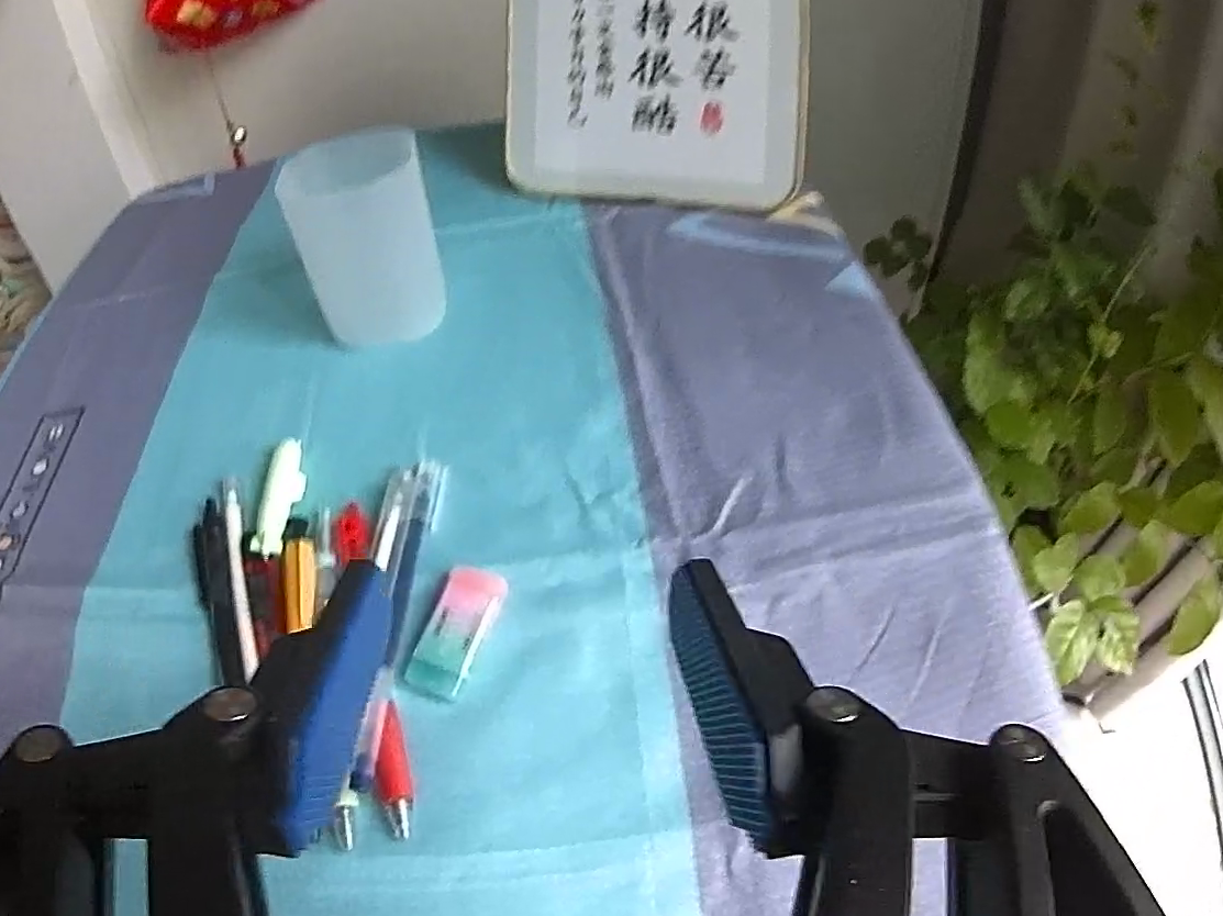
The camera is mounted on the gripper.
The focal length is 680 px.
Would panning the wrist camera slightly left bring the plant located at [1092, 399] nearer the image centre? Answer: no
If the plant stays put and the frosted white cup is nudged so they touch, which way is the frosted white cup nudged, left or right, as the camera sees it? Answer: right
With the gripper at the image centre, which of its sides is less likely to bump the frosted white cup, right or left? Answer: right
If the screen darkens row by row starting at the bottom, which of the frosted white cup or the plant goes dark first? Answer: the plant
